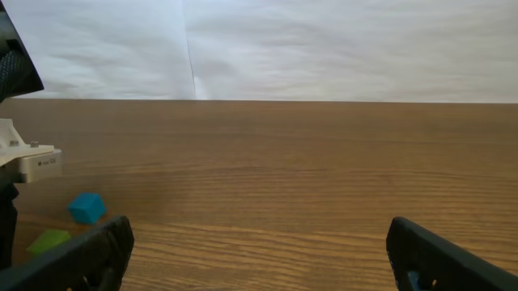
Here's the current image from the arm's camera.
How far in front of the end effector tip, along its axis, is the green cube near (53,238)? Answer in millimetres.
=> 123 millimetres
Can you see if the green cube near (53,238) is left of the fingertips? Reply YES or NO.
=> YES
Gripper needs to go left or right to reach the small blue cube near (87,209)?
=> Left
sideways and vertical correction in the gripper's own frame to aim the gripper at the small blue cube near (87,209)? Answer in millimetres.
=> Left by 210 millimetres, down by 143 millimetres
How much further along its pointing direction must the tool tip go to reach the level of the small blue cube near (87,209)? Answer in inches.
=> 6.6 inches
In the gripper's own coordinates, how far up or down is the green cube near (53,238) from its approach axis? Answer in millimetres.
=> Down by 142 millimetres
